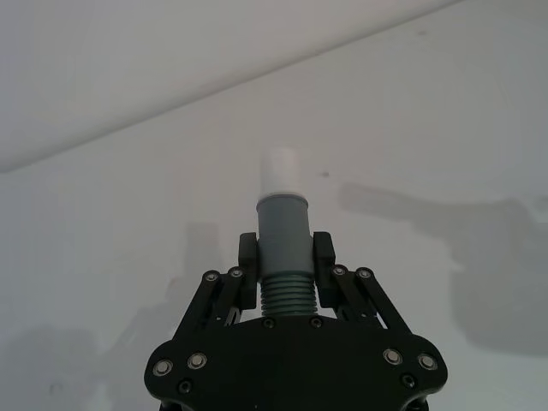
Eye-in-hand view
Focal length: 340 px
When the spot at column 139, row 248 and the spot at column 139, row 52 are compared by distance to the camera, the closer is the spot at column 139, row 248.
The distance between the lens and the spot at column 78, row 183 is 25.6 centimetres.
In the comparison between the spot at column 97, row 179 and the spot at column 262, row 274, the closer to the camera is the spot at column 262, row 274.
